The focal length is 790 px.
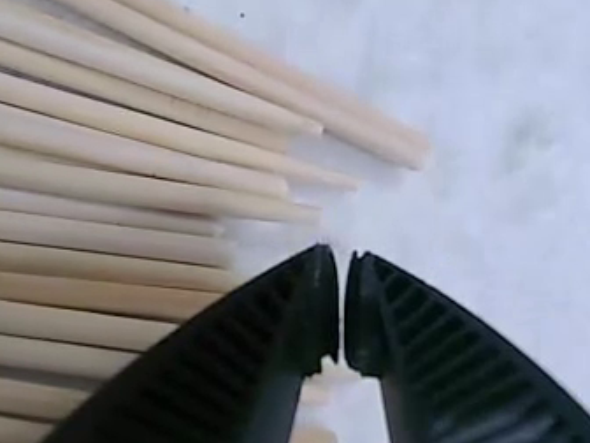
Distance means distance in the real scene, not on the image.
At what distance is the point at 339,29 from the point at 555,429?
12.7 centimetres

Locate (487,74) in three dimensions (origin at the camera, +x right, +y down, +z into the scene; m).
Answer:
(0.049, -0.038, 0.198)

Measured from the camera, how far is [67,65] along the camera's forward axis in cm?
18.0

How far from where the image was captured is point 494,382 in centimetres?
9.9

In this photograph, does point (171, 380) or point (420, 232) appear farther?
point (420, 232)

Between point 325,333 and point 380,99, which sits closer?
point 325,333

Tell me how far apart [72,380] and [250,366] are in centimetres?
7.3

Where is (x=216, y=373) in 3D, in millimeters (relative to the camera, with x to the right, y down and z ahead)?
(-10, 19, 105)

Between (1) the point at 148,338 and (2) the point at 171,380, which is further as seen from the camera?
(1) the point at 148,338

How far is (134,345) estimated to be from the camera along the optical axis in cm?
16.9

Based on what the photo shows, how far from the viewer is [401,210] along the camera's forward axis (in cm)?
18.5

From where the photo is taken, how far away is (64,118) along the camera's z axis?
0.178m

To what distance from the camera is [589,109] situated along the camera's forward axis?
0.658 feet

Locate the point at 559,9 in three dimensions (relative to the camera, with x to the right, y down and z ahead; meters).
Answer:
(0.072, -0.058, 0.206)

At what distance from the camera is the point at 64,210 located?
17.4 centimetres

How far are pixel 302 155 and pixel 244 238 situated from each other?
2.4 cm

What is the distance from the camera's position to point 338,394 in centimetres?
17.6

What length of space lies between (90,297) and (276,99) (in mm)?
59

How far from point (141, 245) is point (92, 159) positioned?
22 millimetres

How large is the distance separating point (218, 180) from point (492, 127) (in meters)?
0.069

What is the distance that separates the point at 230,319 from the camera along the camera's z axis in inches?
4.60
